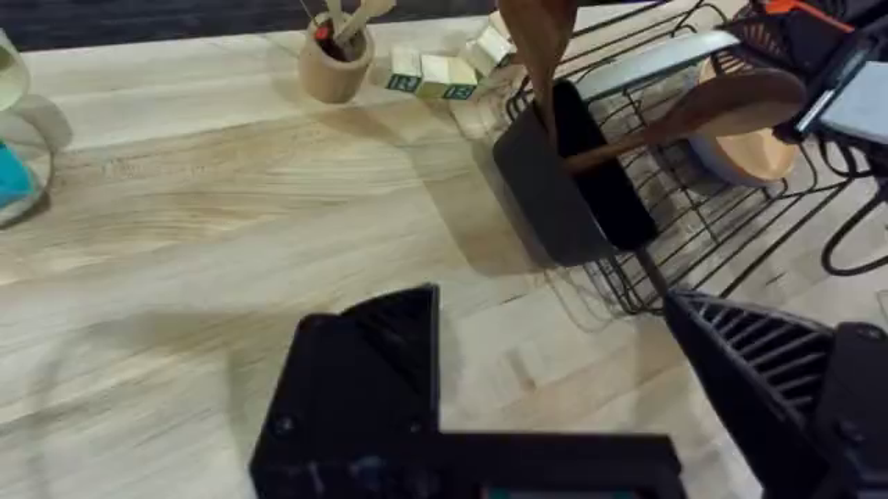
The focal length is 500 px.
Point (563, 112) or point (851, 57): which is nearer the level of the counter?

Point (563, 112)

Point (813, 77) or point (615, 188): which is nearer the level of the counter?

Point (615, 188)

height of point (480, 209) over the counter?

0.0 cm

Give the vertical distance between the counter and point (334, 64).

5.7 cm

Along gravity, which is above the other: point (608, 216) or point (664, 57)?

Point (664, 57)

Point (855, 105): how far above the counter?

21.9 cm

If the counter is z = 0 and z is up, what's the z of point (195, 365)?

0.0 cm

